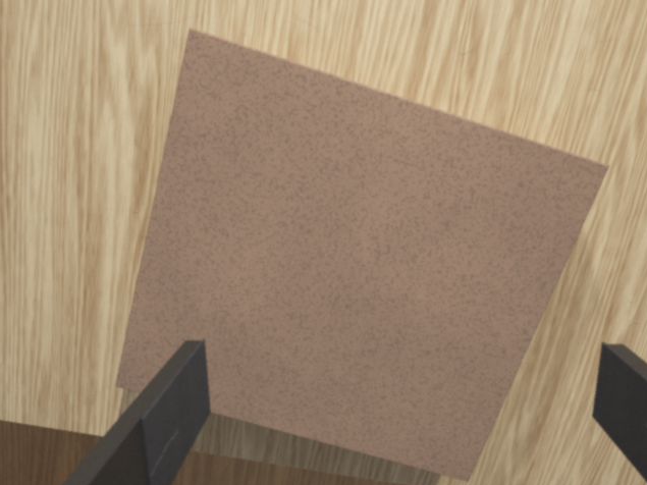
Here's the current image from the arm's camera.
**Question:** Which way to the box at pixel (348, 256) from the tool tip, left or right?
**Answer:** left

**Question:** Along the gripper's pointing direction, would the box lie beyond a 170 millimetres advance?
**Answer:** no

**Question:** How far is the spot at pixel (400, 2) from the end of the gripper fingers? I need it in mm.
**Answer:** around 178 millimetres

**Question:** How far does the TCP still need to travel forward to reach the level of the spot at pixel (0, 352)? I need it in mm.
**Answer:** around 132 millimetres

**Question:** is the spot at pixel (0, 352) on the gripper's right side
**Answer:** no

